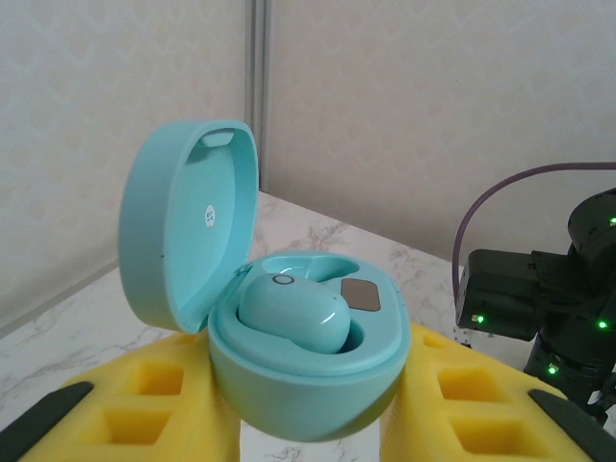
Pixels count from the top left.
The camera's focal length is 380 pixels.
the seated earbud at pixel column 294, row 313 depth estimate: 66 mm
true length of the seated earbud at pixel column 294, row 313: 21 mm
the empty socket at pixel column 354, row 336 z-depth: 72 mm
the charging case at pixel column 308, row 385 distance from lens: 58 mm
